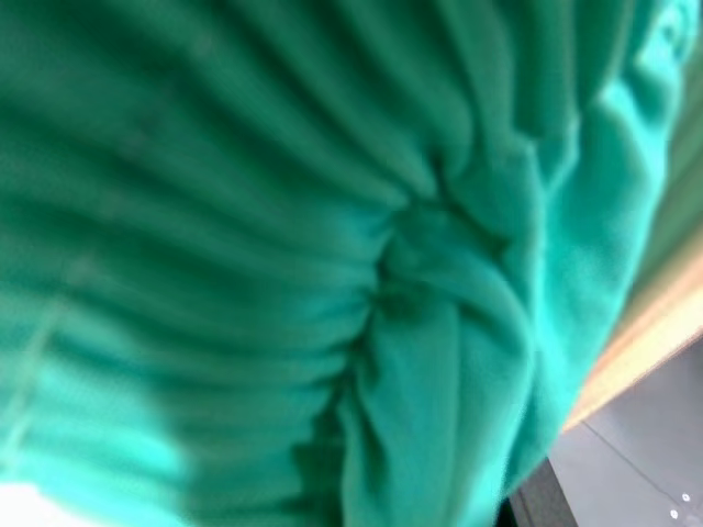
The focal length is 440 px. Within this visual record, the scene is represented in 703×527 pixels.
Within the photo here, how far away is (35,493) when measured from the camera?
0.260 ft

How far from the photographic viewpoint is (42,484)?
84 mm
